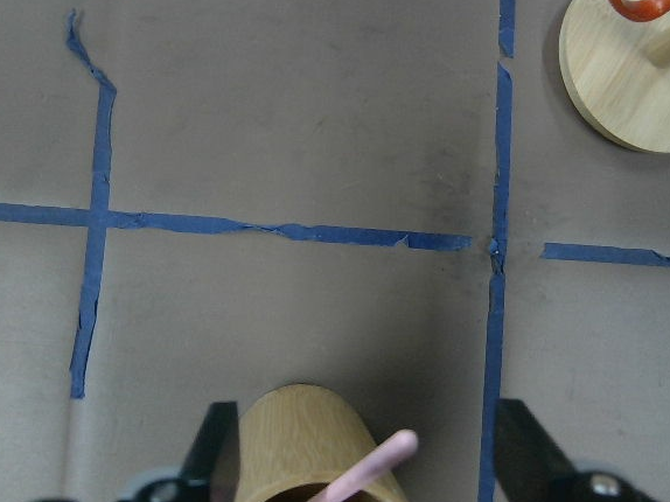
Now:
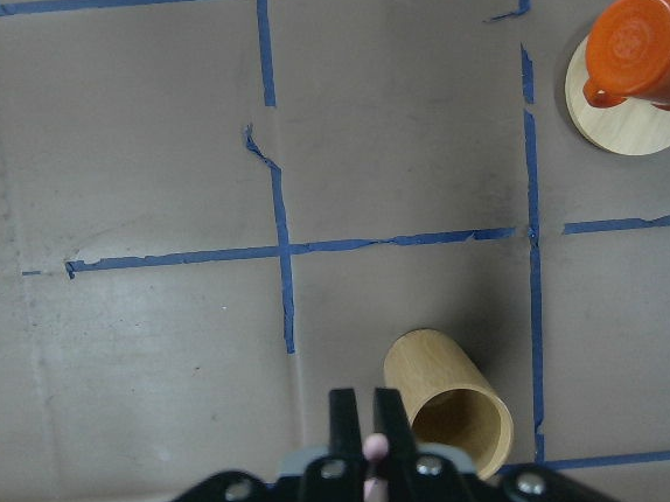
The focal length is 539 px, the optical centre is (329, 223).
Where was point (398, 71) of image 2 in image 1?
out of view
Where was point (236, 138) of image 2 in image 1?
[53, 28]
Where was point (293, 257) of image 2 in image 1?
[111, 232]
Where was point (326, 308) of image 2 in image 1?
[151, 327]
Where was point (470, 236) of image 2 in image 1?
[401, 240]
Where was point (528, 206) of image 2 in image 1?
[493, 206]
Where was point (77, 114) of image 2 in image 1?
out of view
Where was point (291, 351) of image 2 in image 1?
[77, 395]
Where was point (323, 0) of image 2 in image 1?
out of view
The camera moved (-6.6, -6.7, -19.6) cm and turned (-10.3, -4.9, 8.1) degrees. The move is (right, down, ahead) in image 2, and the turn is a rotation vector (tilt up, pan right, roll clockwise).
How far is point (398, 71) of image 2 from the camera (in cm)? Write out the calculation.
In image 1: out of view, so can't triangulate
Depth by eye ≈ 49.2 cm
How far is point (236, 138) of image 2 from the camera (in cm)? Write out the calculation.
In image 1: (53, 28)
Lens distortion: small
Corrected for the turn = (53, 28) rotated by (10.3, 4.9, -8.1) degrees = (58, -38)
Disparity in x = 58 − 236 = -178 px
Pixels from centre = 58 − 329 = -271 px
Depth = (focal length × move right − pixels from centre × move ahead) / disparity = (539 × (-6.6) − (-271) × (-19.6)) / (-178) = (-3557.4 − 5311.6) / (-178) = -8869 / (-178) = 49.8 cm
